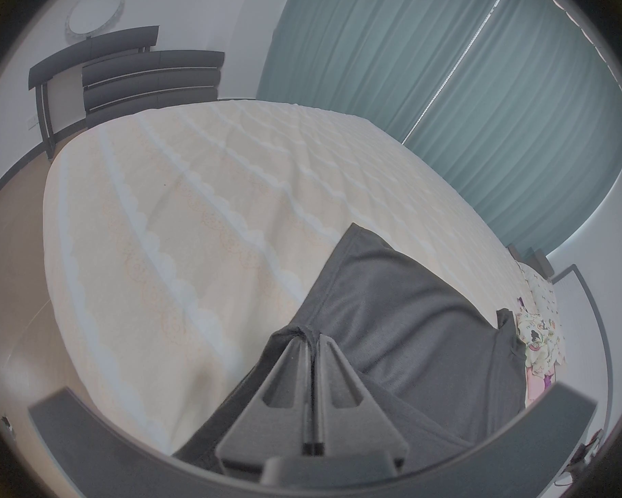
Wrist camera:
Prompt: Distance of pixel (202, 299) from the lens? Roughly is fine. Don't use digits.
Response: one hundred fourteen millimetres

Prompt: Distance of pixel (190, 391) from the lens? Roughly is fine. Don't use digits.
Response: seventy-eight millimetres

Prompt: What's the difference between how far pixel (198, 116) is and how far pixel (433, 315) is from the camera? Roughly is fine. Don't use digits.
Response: seventy-eight millimetres

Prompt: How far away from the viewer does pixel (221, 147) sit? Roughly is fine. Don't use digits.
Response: two hundred twenty-four millimetres

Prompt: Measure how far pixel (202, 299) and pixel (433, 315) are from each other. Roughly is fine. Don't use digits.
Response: two hundred thirty-nine millimetres

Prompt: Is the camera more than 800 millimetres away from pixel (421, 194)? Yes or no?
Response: no

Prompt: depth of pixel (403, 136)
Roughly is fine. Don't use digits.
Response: one thousand one hundred fifty-three millimetres

